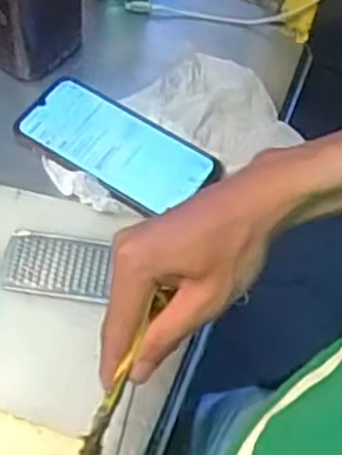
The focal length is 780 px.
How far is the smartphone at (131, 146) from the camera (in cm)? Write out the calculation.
Edge pixels: (33, 103), (193, 194)
Actual span across the line of sight ~ 15.8 cm
Span in the image = sqrt((193 - 33)**2 + (194 - 103)**2) = 184 px
Depth = focal length * actual span / span in the image = 780 * 15.8 / 184 = 67.0 cm
